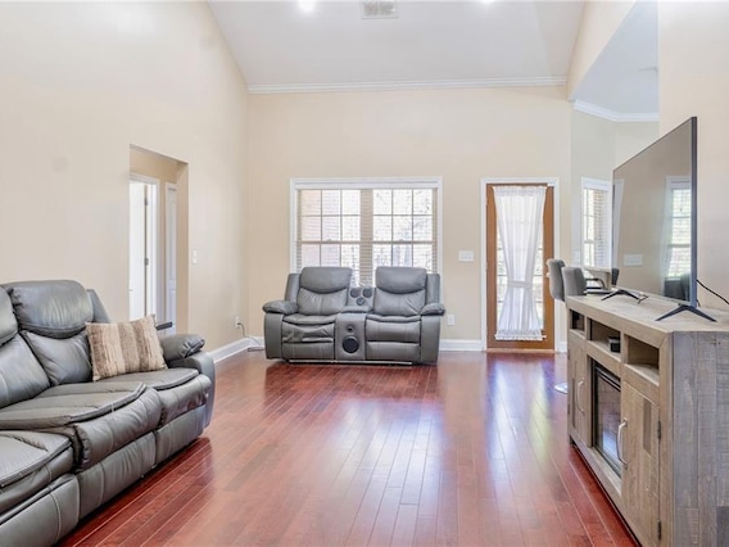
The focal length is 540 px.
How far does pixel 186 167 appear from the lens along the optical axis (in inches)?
208

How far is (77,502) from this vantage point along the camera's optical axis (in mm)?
2131

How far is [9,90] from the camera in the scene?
3.12 m

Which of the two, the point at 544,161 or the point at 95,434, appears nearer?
the point at 95,434

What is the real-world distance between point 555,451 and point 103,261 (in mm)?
3363

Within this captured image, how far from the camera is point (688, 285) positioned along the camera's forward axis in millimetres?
2057

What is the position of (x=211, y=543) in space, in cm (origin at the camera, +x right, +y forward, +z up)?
(-59, 209, -104)

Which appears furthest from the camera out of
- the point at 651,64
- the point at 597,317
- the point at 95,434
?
the point at 651,64

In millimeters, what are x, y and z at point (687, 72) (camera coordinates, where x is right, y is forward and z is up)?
(1783, 2997, 1110)

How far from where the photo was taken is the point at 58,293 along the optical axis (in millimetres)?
3021

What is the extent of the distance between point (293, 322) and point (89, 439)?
12.0ft

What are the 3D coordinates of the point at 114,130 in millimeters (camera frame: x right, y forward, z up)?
(-1906, 4120, 1093)

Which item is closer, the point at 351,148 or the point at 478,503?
the point at 478,503

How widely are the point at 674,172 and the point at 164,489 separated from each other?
2.67 metres

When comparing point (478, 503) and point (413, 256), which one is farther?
point (413, 256)

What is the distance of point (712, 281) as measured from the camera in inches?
106

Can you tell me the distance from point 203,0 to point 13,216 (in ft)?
11.5

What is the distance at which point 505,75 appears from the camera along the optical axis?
642 centimetres

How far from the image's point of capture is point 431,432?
11.4 ft

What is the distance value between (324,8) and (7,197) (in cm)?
383

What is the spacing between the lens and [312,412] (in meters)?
3.91

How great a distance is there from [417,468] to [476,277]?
158 inches

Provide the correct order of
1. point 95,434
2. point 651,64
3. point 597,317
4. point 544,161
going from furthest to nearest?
point 544,161
point 651,64
point 597,317
point 95,434
